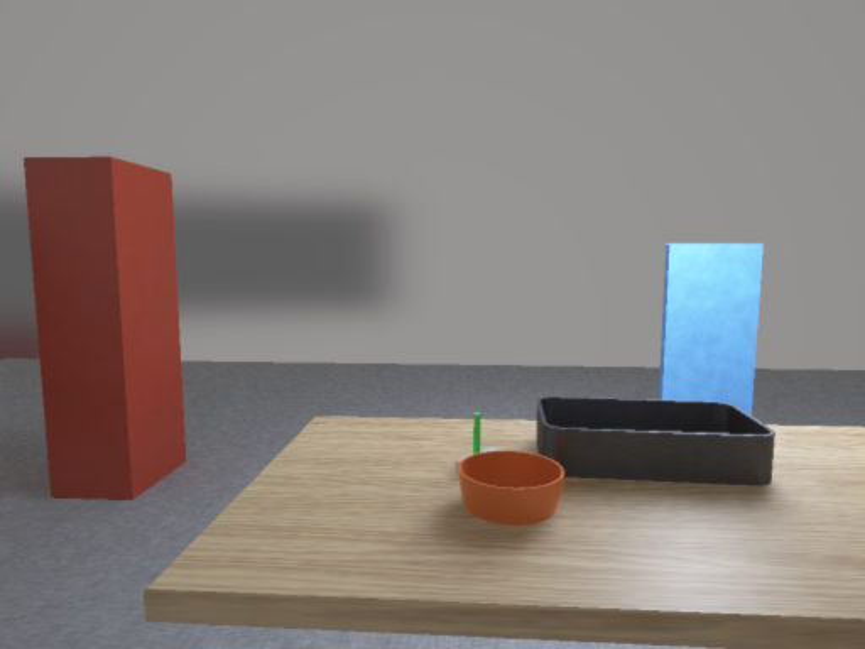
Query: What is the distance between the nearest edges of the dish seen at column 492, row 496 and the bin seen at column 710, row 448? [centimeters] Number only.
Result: 5.1
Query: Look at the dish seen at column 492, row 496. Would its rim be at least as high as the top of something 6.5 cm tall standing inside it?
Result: No.
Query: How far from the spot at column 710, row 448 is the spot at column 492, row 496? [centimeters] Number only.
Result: 30.2
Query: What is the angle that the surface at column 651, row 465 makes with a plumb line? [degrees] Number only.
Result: 0
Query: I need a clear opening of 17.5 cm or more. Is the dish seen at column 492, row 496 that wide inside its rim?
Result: No.
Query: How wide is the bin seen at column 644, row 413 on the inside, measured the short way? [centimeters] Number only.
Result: 16.1
